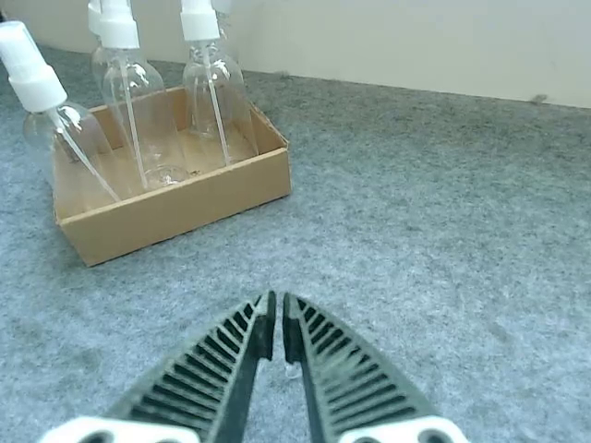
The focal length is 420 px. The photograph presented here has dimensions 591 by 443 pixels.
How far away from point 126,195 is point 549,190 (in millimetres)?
310

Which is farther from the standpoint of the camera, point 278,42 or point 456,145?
point 278,42

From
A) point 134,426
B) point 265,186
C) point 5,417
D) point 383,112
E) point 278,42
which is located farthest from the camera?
point 278,42

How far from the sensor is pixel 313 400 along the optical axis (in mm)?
87

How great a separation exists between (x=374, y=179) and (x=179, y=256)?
156 millimetres

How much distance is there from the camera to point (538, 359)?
0.207 meters

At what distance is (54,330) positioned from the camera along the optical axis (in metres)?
0.241

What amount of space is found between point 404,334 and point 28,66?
0.238 meters

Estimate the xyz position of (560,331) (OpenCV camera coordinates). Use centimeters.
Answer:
(13.3, 5.7, 21.7)

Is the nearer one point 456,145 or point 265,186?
point 265,186

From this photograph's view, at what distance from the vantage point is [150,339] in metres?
0.232

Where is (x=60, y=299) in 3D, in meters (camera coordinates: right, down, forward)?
(-0.152, 0.048, 0.258)

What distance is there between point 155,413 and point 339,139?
1.046 ft

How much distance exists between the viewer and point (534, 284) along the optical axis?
0.788 ft

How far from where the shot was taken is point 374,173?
1.086 ft

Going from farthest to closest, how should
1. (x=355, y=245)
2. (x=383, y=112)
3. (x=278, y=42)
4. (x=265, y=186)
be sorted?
1. (x=278, y=42)
2. (x=383, y=112)
3. (x=265, y=186)
4. (x=355, y=245)

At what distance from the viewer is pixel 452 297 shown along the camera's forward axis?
0.779ft

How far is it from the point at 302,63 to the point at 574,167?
0.288m

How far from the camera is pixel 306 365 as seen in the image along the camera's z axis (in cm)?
9.7

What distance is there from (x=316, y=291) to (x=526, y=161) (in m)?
0.204

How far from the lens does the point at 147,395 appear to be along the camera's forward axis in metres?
0.079

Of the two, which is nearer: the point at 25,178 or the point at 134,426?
the point at 134,426

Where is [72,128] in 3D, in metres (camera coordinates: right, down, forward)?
(-0.133, -0.053, 0.238)
